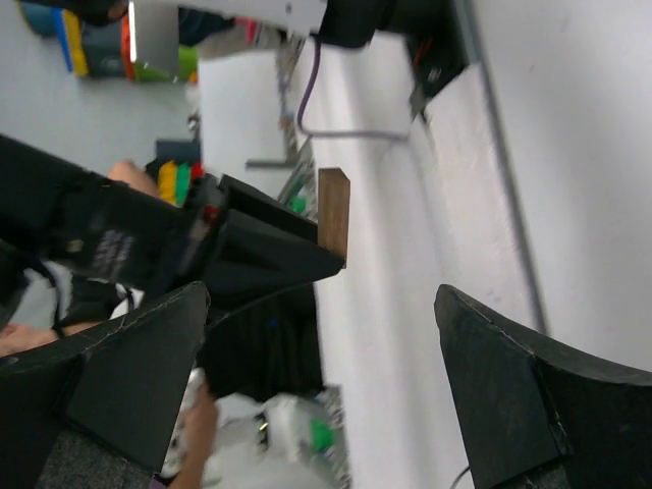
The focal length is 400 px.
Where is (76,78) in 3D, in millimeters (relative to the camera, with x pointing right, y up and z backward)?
(-1543, 982, -2378)

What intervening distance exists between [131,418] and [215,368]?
984 mm

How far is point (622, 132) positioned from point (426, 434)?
0.427m

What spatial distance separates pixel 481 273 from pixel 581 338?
0.377 ft

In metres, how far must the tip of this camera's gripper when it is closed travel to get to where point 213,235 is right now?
0.091

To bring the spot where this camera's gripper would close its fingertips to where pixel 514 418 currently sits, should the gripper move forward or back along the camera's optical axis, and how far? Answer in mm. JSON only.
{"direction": "back", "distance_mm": 66}

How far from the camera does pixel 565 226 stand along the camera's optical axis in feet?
1.067

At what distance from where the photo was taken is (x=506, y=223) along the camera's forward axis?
1.242 ft

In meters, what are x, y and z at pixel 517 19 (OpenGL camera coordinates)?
(0.169, 0.205, -0.366)

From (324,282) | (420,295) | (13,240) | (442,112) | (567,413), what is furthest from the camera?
(324,282)

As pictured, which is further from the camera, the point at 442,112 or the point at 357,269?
the point at 357,269

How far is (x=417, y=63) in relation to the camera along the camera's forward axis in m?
0.496

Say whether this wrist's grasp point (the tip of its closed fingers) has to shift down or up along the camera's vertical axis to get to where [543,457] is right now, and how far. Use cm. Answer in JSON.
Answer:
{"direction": "down", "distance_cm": 2.1}

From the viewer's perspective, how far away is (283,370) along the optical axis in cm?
101.5

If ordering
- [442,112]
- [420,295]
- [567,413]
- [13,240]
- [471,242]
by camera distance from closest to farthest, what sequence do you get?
1. [567,413]
2. [13,240]
3. [471,242]
4. [442,112]
5. [420,295]

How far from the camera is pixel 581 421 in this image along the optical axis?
6.1cm

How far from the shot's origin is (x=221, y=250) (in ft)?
0.707

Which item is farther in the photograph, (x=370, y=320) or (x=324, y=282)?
(x=324, y=282)

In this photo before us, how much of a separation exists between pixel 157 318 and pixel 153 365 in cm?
1.3

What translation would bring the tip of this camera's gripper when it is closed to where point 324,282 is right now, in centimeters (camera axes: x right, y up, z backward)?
(-1.5, -6.8, -71.8)

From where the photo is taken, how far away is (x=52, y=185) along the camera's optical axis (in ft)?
0.667

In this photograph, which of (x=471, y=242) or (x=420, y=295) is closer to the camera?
(x=471, y=242)

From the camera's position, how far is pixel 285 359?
1016 millimetres

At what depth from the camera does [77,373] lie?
7.7 cm

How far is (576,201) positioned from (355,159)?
0.442 metres

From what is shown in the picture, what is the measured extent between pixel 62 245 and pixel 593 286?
1.163 ft

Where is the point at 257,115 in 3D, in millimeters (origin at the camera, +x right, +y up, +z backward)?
(-442, 729, -2300)
